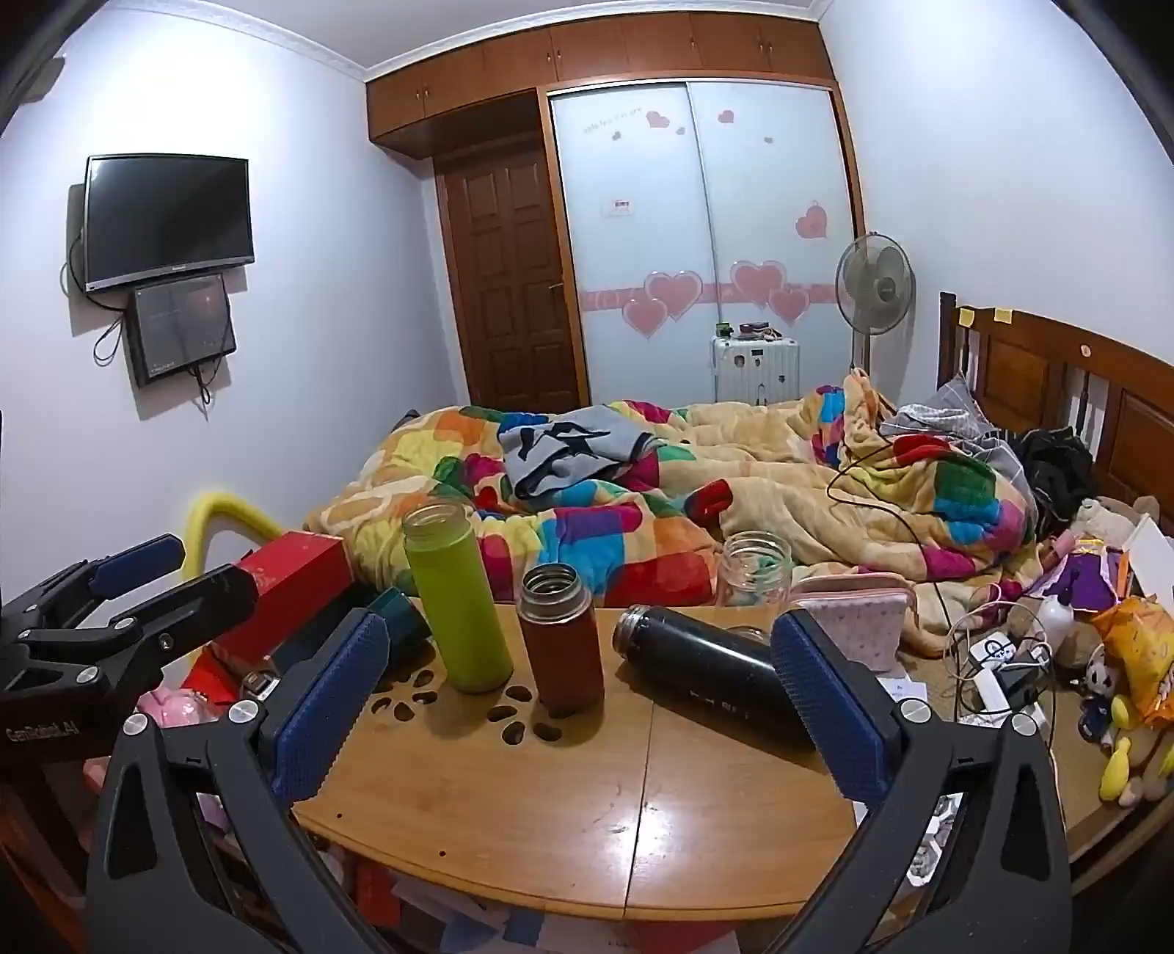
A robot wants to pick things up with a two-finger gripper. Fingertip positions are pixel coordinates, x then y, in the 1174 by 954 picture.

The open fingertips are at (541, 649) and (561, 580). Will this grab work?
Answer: Yes

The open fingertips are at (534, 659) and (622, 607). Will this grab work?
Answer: No

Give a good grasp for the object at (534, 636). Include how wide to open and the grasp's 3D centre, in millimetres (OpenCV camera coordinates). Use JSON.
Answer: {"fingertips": [[506, 622], [605, 604]], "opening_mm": 80, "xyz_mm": [-16, 99, 348]}

